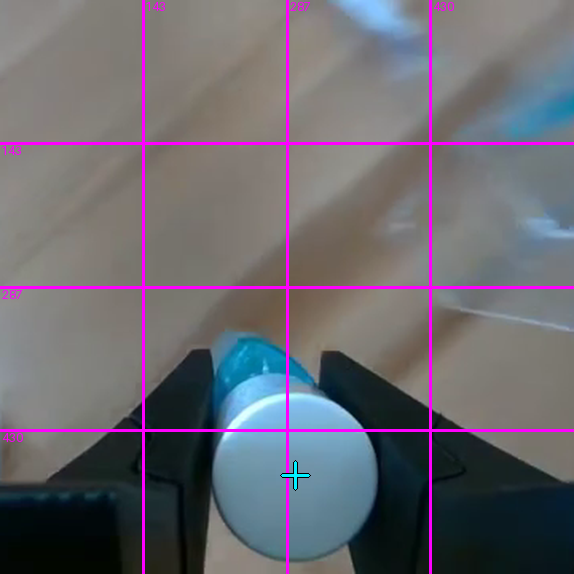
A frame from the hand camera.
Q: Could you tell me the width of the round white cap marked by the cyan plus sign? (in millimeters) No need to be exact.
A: 22
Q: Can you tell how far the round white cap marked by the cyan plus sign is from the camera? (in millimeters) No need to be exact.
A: 68
